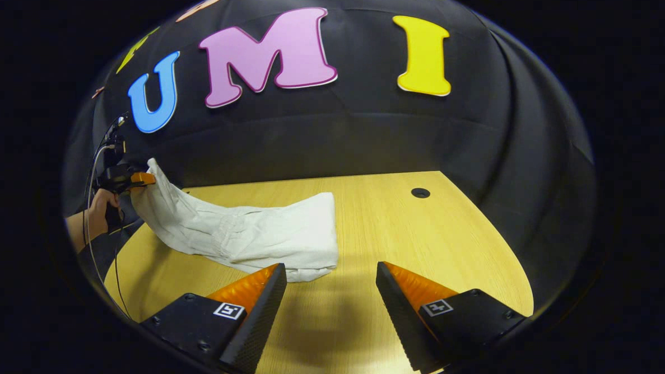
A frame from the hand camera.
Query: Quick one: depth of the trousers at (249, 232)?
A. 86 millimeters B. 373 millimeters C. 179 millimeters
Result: B
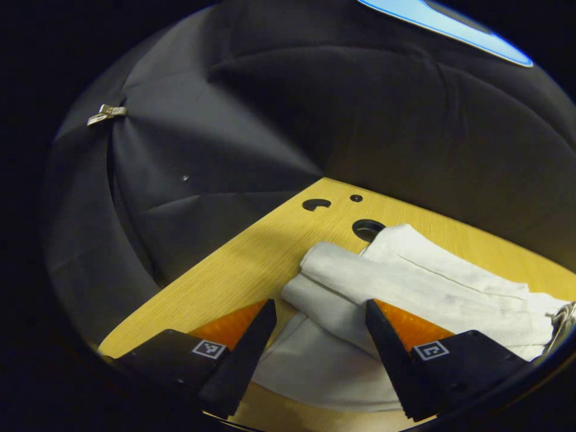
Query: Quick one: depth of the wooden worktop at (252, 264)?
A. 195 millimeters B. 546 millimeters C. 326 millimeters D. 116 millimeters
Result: A
